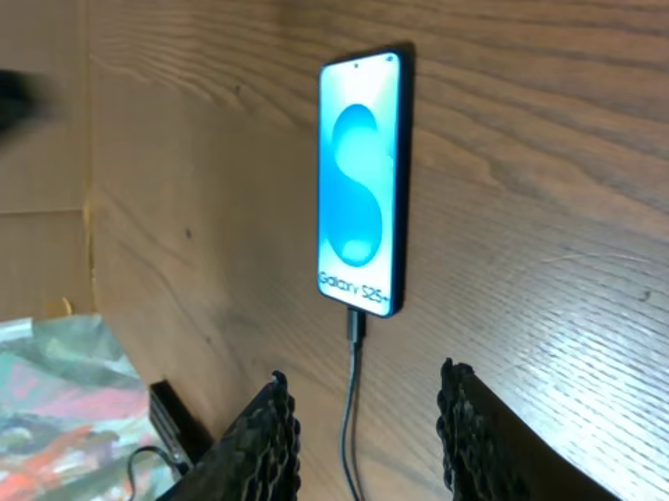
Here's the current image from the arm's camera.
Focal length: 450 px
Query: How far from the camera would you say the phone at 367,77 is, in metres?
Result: 0.267 metres.
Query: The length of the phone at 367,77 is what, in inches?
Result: 6.2 inches.
